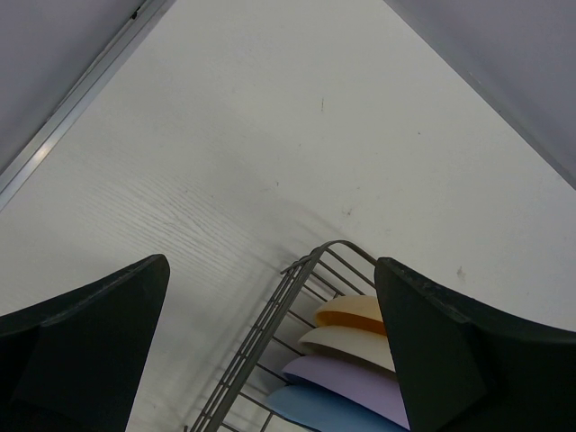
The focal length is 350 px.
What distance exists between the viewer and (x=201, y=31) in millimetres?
374

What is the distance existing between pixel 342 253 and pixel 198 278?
0.17 meters

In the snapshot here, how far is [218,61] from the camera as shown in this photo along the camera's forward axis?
1.238 feet

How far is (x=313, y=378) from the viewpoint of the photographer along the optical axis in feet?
0.82

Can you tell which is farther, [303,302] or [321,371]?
[303,302]

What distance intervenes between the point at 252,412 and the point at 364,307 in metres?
0.18

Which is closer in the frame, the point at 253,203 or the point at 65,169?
the point at 65,169

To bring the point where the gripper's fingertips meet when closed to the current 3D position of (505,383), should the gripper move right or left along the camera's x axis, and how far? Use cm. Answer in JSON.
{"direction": "right", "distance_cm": 4.6}

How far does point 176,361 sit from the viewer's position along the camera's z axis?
32.9 centimetres

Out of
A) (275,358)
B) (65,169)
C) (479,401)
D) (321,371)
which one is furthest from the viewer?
(275,358)

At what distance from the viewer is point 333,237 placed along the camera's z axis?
16.00 inches

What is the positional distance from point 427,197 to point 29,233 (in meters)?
0.44

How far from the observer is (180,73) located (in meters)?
0.36

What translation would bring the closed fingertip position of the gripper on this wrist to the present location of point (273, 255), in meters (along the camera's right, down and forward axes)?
(-0.006, 0.019, 0.227)

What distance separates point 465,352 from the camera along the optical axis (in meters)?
0.08

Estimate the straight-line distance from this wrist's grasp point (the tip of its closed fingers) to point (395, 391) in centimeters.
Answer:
13.7

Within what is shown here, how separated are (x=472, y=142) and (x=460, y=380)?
510mm

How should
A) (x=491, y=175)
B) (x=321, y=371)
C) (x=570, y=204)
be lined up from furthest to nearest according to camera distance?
(x=570, y=204) > (x=491, y=175) > (x=321, y=371)

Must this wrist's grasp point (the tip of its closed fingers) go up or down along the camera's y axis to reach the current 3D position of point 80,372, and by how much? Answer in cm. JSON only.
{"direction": "down", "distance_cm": 2.0}

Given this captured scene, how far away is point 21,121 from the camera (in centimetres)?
31.5

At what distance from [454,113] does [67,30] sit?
1.567 ft

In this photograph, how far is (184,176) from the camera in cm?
35.2

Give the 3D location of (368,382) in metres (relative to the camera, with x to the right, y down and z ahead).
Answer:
(0.055, 0.105, 0.228)

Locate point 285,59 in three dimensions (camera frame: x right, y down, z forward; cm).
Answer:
(0.2, -18.8, 40.8)

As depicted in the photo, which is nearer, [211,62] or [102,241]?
[102,241]

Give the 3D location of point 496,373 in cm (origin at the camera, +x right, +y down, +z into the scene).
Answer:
(4.0, 2.9, 6.6)

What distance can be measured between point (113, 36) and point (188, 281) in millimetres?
259
